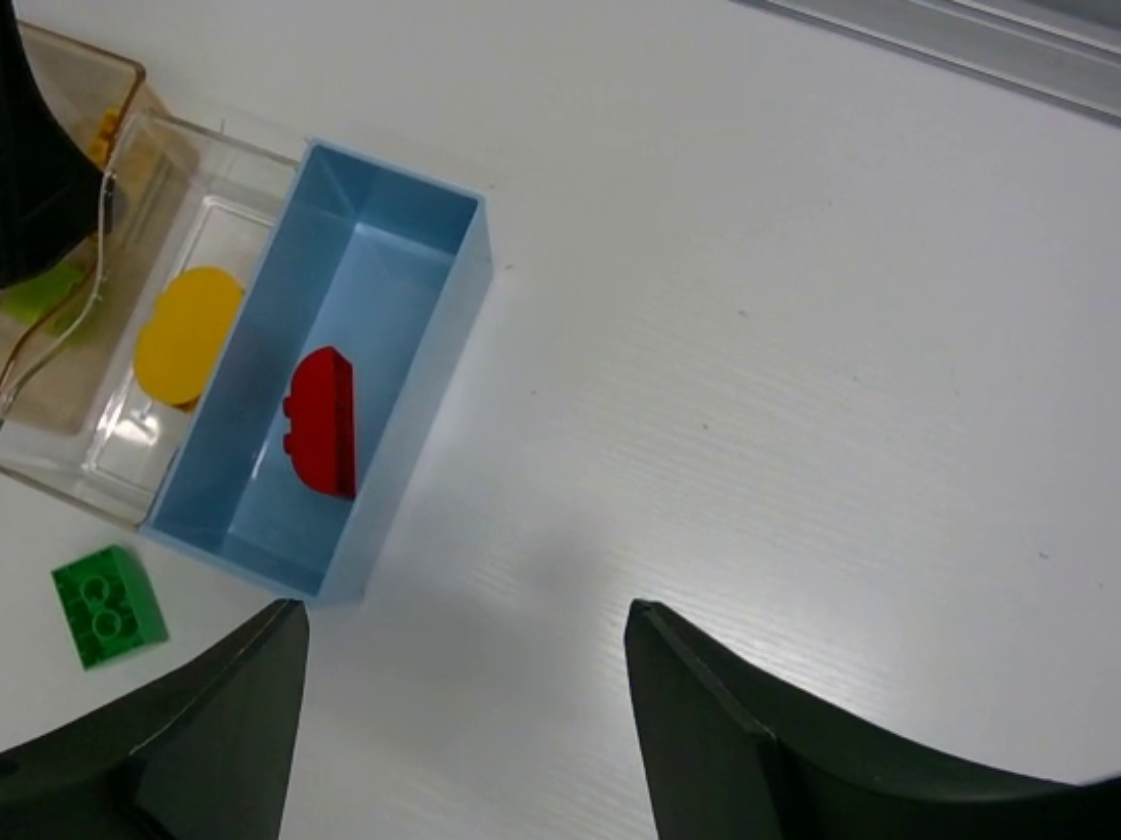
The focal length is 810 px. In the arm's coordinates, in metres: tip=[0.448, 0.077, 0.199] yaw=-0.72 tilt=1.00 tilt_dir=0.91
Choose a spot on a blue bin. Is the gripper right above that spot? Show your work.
Blue bin: at (376, 265)
Going straight down, the gripper lands at: (515, 619)
Offset right in the picture ≈ -0.062 m
Offset up in the picture ≈ 0.164 m
Picture right, in the arm's axes = (cos(yaw), sin(yaw)) = (cos(-0.72), sin(-0.72)) = (0.752, -0.659)
Picture up, in the arm's axes = (-sin(yaw), cos(yaw)) = (0.659, 0.752)
Move = offset right * picture right + offset up * picture up = -0.062 * (0.752, -0.659) + 0.164 * (0.659, 0.752) = (0.061, 0.164) m
New position = tip + move = (0.448, 0.077) + (0.061, 0.164) = (0.509, 0.241) m
Distance to move = sqrt(0.061^2 + 0.164^2) = 0.175 m
Lined up (within 0.02 m)? 0.175 >= 0.02, so no
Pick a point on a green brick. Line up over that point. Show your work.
Green brick: at (107, 599)
Going straight down, the gripper lands at: (515, 619)
Offset right in the picture ≈ -0.179 m
Offset up in the picture ≈ 0.011 m
Picture right, in the arm's axes = (cos(yaw), sin(yaw)) = (cos(-0.72), sin(-0.72)) = (0.752, -0.659)
Picture up, in the arm's axes = (-sin(yaw), cos(yaw)) = (0.659, 0.752)
Move = offset right * picture right + offset up * picture up = -0.179 * (0.752, -0.659) + 0.011 * (0.659, 0.752) = (-0.127, 0.126) m
New position = tip + move = (0.448, 0.077) + (-0.127, 0.126) = (0.321, 0.203) m
Distance to move = sqrt((-0.127)^2 + 0.126^2) = 0.179 m
Lined up before moving (within 0.02 m)? 0.179 >= 0.02, so no
